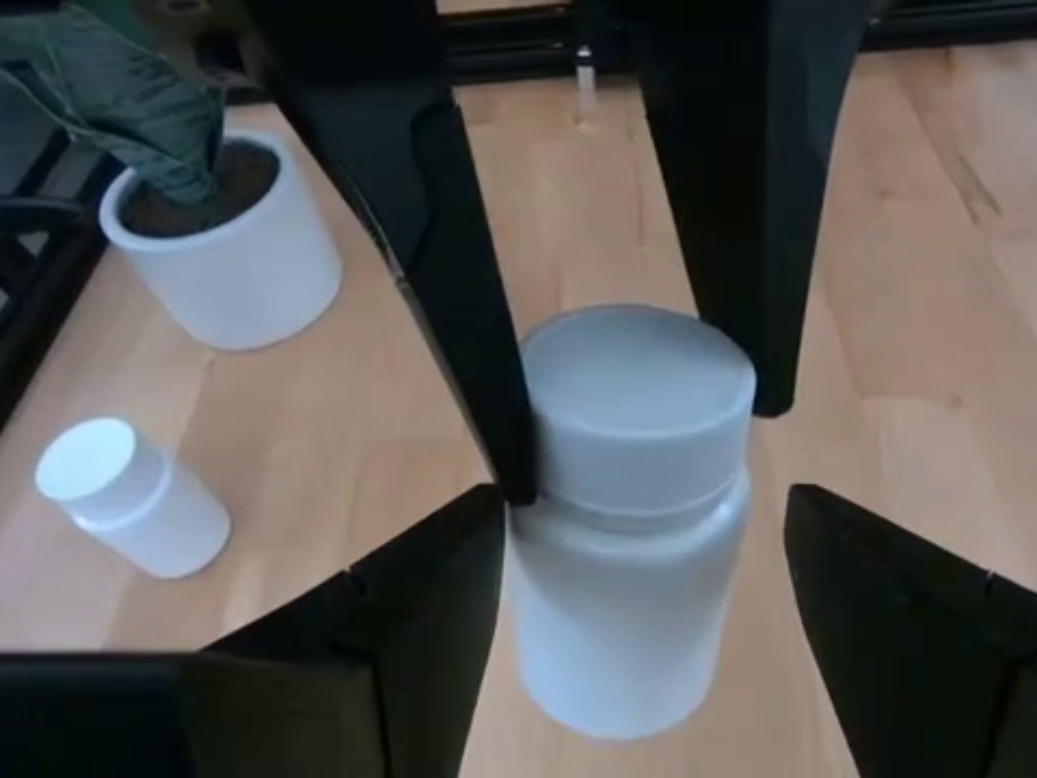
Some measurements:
Taking the white plant pot at [236, 260] as reference, the white cap at [640, 403] appears on the right side in the photo.
For the white plant pot at [236, 260] versus the white cap at [640, 403] in the camera frame, the vertical direction is up.
the depth move for the white plant pot at [236, 260] to reach the white cap at [640, 403], relative to the camera, is closer
